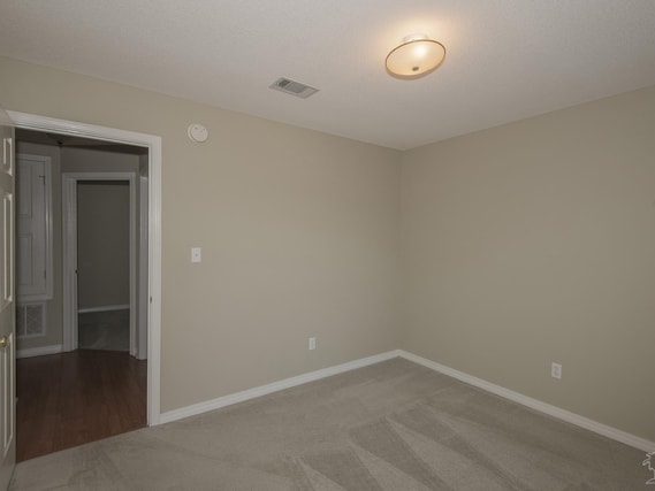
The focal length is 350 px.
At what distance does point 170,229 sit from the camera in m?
2.76

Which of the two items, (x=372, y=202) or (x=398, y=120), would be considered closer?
(x=398, y=120)

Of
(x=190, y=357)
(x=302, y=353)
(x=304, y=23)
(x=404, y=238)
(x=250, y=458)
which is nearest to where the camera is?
(x=304, y=23)

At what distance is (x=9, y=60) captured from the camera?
7.30 feet

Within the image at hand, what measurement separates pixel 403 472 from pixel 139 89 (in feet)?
10.4

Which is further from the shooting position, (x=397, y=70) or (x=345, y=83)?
(x=345, y=83)

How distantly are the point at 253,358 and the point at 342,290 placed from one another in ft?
3.73

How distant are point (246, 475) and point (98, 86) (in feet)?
8.94

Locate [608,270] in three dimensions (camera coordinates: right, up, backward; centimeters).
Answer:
(208, -19, -253)

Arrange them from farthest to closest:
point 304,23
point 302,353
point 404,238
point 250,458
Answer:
point 404,238 > point 302,353 > point 250,458 > point 304,23

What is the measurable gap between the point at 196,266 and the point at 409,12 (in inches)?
89.7

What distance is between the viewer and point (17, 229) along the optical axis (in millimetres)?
4185

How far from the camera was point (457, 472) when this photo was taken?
7.07 feet

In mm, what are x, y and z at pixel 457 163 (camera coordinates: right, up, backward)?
(1343, 839, -3577)

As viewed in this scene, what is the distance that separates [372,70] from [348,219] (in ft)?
5.82

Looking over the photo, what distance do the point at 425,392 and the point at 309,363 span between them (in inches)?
45.1

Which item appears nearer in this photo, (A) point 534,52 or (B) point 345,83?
(A) point 534,52

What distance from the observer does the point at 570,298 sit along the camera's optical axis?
274cm

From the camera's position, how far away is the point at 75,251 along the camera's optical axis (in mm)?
4573

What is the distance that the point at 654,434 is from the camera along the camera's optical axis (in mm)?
2313

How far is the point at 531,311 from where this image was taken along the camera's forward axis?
2995 millimetres

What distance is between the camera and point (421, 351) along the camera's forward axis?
13.1ft

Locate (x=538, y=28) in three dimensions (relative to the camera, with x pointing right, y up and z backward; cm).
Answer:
(106, 109, -172)
